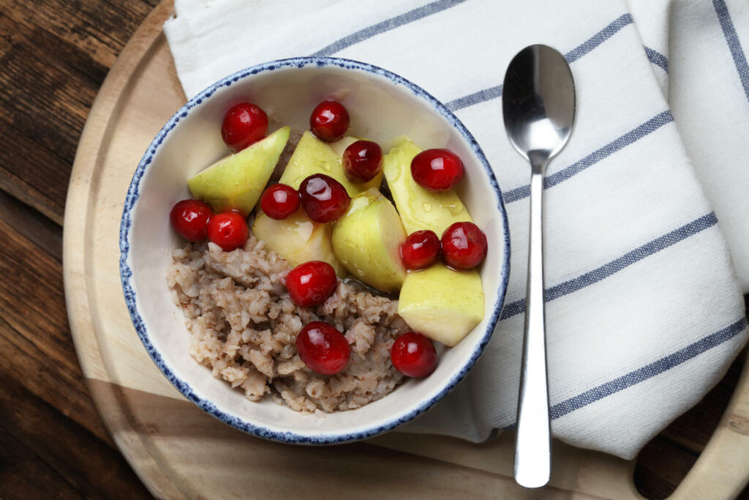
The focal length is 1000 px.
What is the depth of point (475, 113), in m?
0.435
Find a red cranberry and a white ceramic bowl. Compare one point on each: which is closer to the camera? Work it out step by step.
Red cranberry: at (322, 348), depth ≈ 36.7 cm
White ceramic bowl: at (293, 107), depth ≈ 41.2 cm
Depths: 36.7 < 41.2
Closer to the camera: red cranberry
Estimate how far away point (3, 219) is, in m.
0.491
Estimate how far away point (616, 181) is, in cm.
42.5
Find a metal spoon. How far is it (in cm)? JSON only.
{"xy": [537, 144], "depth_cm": 42.6}
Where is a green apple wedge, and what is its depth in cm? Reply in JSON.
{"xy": [371, 241], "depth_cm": 37.5}
